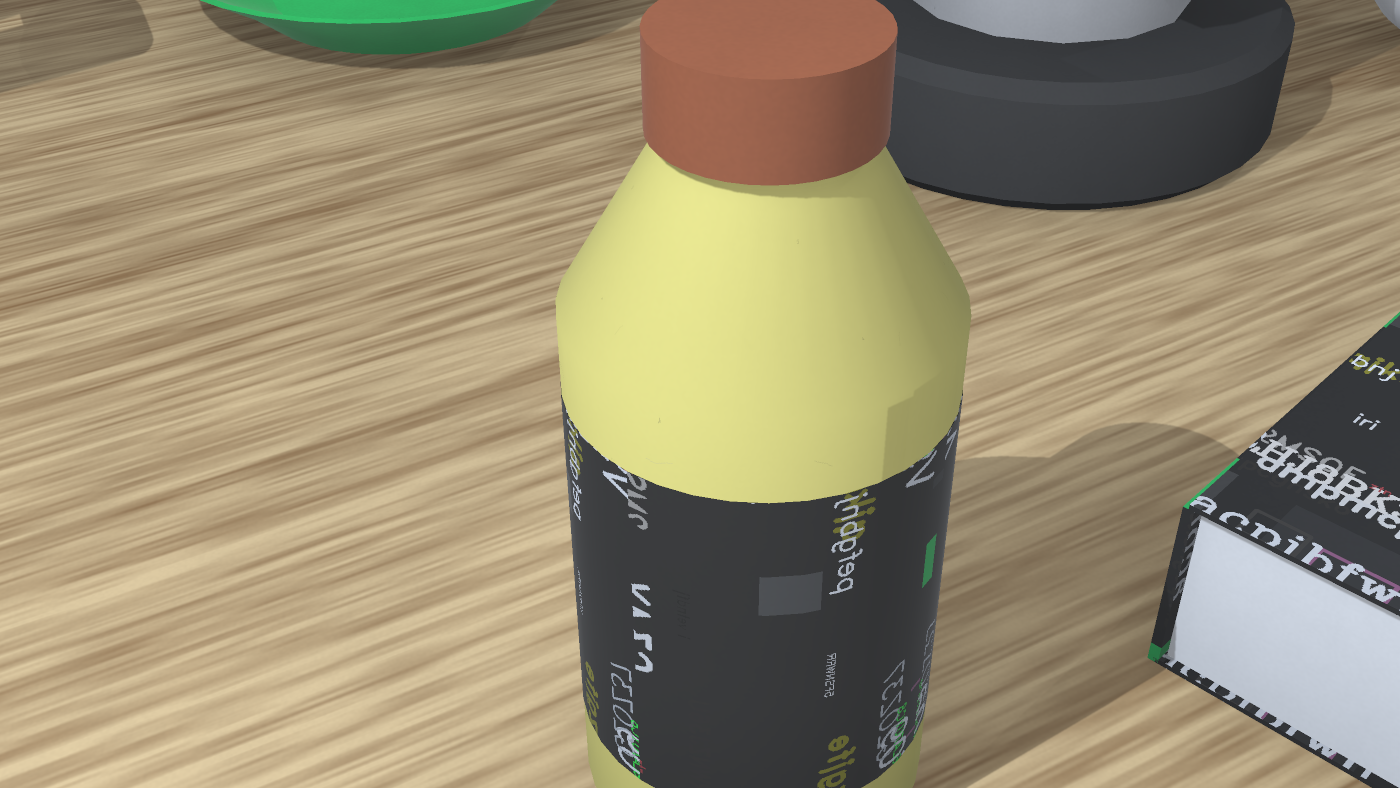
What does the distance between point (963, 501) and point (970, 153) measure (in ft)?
0.387

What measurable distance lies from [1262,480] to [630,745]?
11.1cm

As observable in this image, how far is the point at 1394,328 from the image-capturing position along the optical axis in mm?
285

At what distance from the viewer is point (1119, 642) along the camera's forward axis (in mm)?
270

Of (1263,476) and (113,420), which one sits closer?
(1263,476)

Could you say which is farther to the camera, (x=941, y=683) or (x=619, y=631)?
(x=941, y=683)

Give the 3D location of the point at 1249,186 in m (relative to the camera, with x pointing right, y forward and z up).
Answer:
(0.143, 0.402, 0.054)

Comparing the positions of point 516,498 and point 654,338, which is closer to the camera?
point 654,338

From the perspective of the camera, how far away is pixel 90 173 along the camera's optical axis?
0.411 metres

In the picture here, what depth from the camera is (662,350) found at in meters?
0.182

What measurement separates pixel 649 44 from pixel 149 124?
0.301 metres

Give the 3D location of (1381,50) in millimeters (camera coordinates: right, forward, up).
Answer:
(208, 470, 105)

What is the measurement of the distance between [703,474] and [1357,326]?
0.222m

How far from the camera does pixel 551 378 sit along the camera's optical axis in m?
0.335

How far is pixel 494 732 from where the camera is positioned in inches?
10.00

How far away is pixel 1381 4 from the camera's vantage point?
46.1cm

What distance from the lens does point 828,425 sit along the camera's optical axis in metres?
0.182
